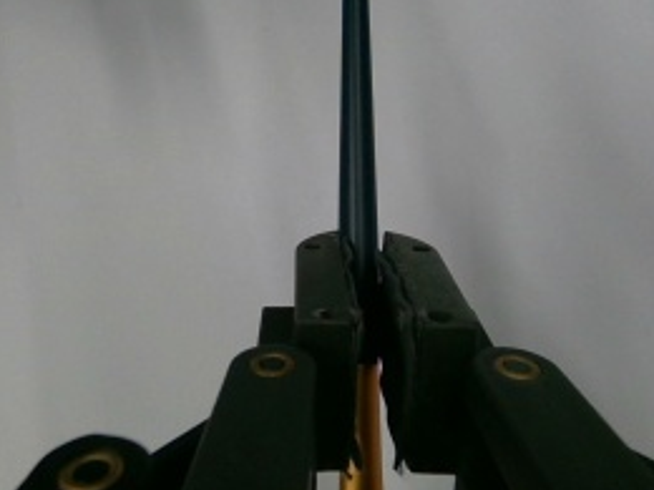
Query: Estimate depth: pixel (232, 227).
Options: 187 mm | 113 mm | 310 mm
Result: 187 mm
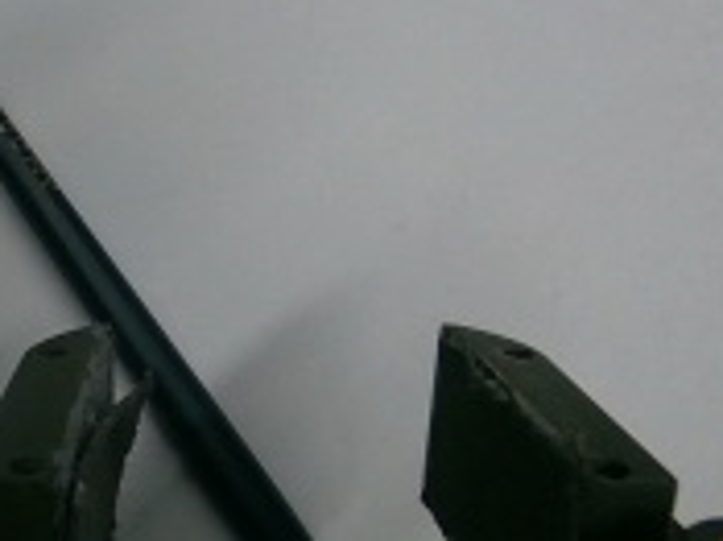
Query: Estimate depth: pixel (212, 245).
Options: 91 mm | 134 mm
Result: 134 mm
